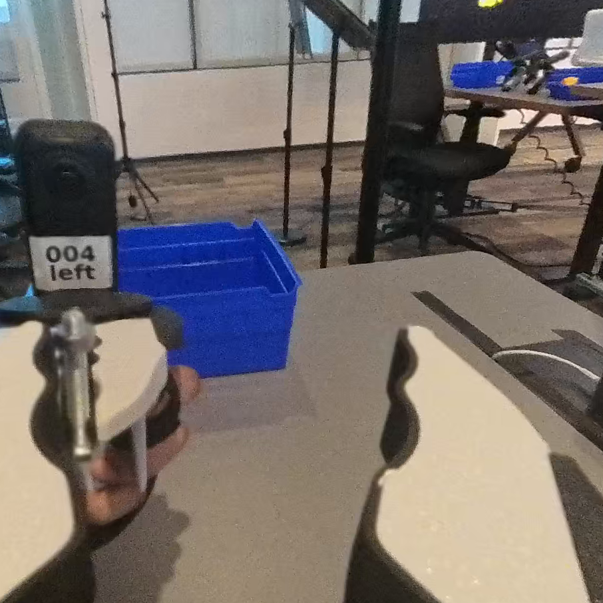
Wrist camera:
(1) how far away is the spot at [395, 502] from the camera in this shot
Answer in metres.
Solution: 0.077
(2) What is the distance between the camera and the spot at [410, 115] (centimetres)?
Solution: 280.8
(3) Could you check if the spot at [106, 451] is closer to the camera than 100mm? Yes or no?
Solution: no
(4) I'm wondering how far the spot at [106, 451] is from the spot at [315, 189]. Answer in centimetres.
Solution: 406.4
